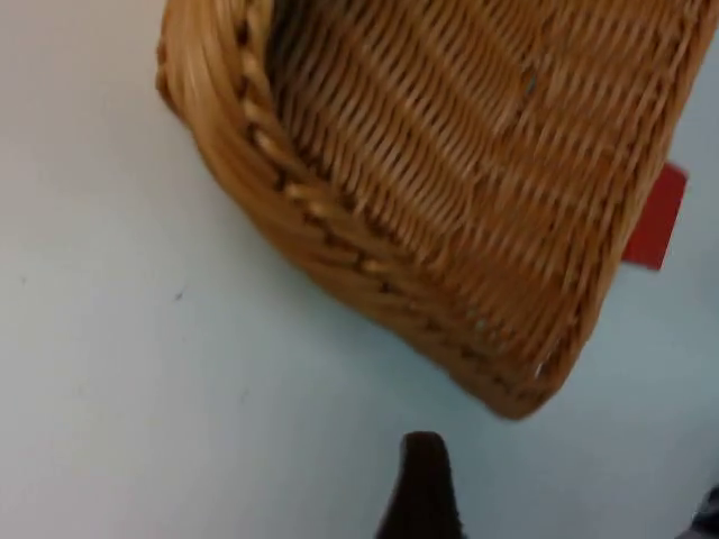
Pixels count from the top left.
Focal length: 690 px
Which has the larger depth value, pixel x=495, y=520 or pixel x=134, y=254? pixel x=495, y=520
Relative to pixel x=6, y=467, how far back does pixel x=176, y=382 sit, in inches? 1.2
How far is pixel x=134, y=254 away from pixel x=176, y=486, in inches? 3.2
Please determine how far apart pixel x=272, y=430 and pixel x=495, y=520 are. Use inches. 7.8
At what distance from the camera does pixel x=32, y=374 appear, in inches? 7.1
